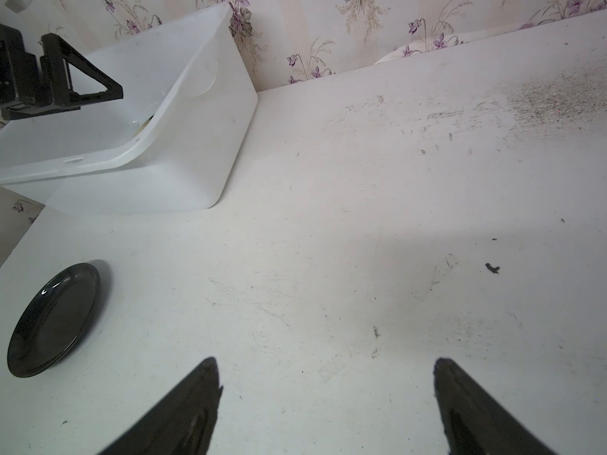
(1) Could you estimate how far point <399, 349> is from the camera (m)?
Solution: About 0.226m
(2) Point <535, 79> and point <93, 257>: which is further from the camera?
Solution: Point <93, 257>
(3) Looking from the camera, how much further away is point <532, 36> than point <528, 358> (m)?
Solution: About 0.157m
